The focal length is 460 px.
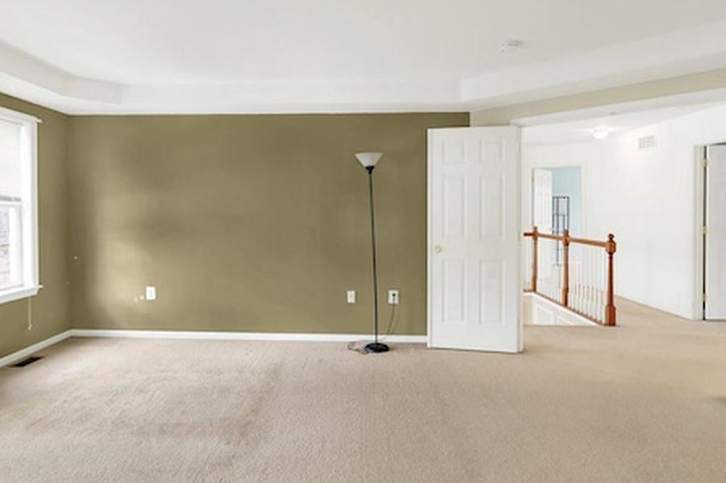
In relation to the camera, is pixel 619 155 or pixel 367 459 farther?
pixel 619 155

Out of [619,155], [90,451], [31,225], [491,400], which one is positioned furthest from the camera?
[619,155]

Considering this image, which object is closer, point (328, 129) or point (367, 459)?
point (367, 459)

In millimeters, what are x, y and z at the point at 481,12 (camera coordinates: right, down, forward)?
(710, -1391, 2774)

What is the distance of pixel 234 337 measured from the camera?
473 centimetres

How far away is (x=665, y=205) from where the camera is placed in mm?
6184

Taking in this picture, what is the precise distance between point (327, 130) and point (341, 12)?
1.95 metres

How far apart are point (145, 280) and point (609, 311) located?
5121 mm

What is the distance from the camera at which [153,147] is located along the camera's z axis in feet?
15.0

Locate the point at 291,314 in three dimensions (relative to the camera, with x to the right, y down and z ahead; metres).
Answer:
(-0.75, 0.74, 4.73)

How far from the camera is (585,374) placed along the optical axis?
3.87 meters

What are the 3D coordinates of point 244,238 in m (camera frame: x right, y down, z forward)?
(-1.23, -0.04, 4.68)

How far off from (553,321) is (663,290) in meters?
1.39

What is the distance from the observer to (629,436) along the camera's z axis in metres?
2.84

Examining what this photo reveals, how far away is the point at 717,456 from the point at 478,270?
84.6 inches

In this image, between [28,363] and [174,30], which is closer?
[174,30]

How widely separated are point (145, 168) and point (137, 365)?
196 centimetres

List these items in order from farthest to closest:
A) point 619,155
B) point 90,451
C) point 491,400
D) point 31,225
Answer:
point 619,155, point 31,225, point 491,400, point 90,451

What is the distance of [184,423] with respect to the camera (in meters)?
2.86

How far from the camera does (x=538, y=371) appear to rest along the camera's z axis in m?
3.93

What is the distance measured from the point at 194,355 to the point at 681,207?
5880 mm

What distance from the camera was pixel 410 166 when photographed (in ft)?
15.3

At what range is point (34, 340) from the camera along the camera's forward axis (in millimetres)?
4208
